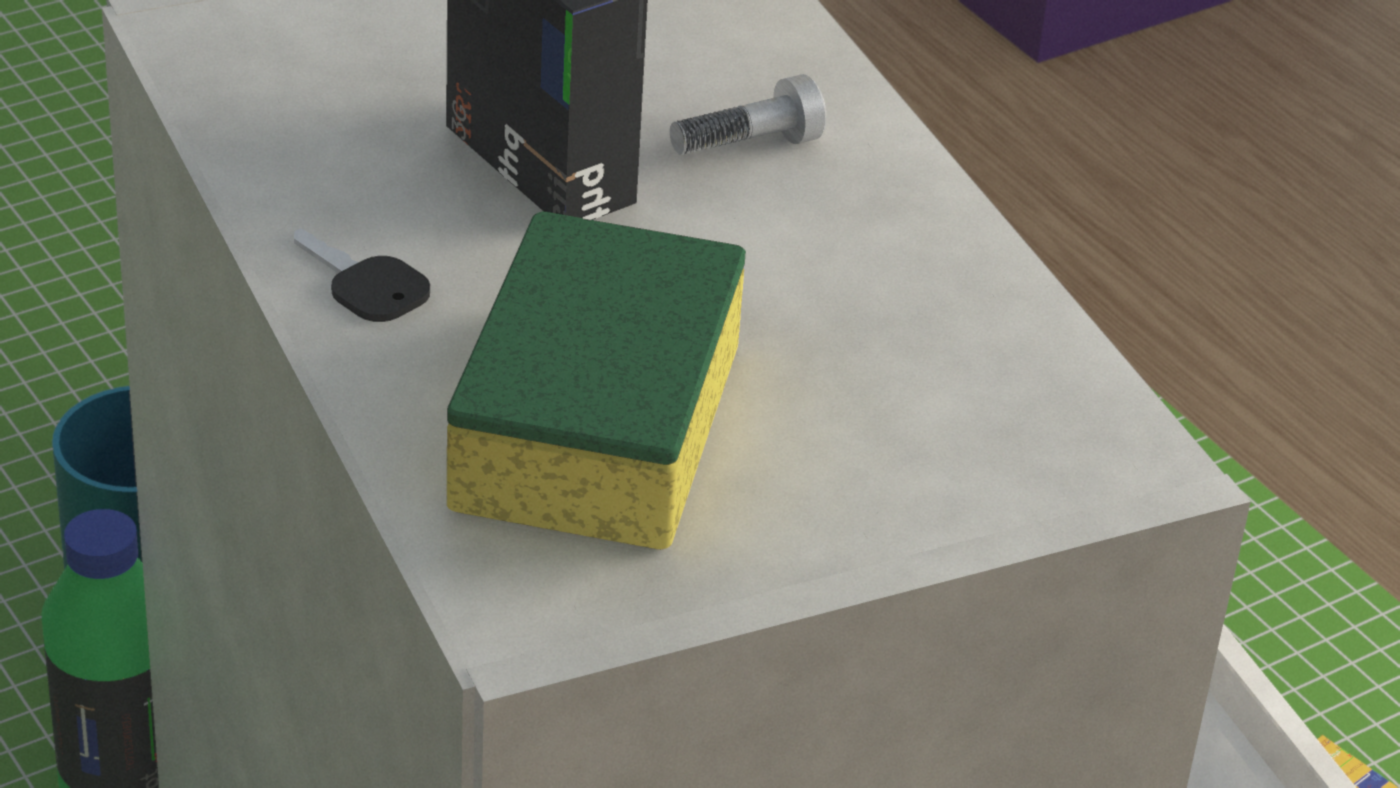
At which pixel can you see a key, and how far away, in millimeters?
(369, 281), 976 millimeters

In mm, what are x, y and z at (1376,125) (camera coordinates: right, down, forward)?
(706, -280, 3212)

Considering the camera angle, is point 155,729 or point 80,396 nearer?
point 155,729

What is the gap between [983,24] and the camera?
3.323 meters

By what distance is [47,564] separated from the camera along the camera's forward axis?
150.3 centimetres

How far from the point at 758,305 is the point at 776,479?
0.086 metres

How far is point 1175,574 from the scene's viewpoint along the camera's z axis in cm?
92.7

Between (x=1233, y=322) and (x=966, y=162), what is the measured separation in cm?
34.5

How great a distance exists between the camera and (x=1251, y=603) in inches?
60.30

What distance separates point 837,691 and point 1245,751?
440 mm

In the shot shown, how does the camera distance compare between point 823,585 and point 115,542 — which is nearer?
point 823,585

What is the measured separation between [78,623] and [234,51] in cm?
32.8

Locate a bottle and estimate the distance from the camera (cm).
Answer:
(100, 658), 130.9 cm

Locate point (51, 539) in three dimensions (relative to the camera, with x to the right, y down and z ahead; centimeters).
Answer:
(-32.0, 7.2, 151.7)

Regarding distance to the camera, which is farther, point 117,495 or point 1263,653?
point 1263,653

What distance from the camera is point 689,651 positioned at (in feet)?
2.813

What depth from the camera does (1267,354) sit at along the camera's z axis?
113.84 inches

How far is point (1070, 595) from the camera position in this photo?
91.2 cm

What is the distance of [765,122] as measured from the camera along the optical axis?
1.041 m
